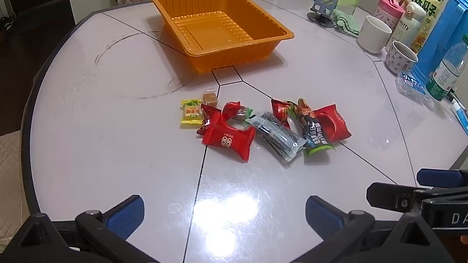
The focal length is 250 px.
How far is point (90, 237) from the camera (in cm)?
7.4
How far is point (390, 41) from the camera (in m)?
0.597
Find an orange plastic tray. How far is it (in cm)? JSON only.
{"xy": [221, 29], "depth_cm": 53.5}
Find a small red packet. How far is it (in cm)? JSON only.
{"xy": [219, 134], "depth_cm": 34.1}
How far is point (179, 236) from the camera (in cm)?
27.8
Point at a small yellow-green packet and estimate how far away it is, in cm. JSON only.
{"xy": [193, 117], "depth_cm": 36.7}
